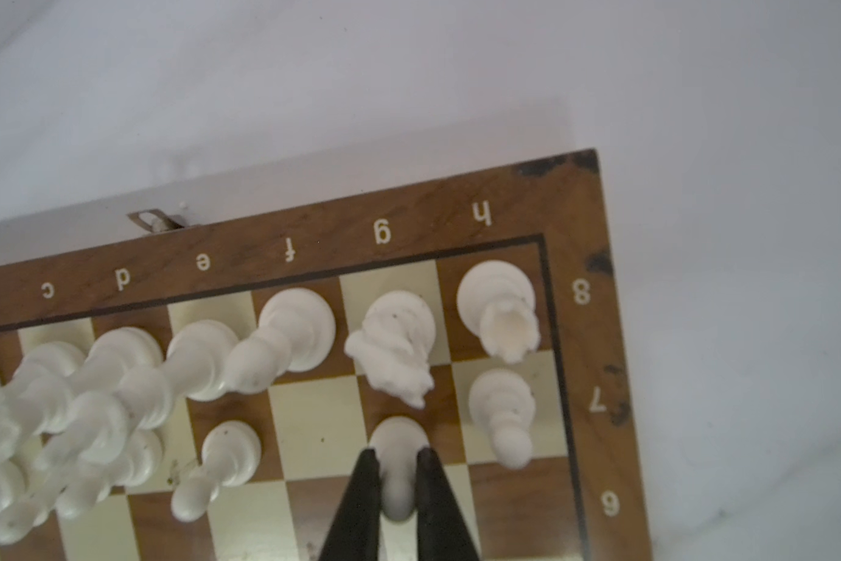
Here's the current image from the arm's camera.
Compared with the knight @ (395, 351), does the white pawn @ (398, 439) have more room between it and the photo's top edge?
yes

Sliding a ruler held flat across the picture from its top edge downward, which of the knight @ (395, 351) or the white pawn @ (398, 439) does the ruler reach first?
the knight

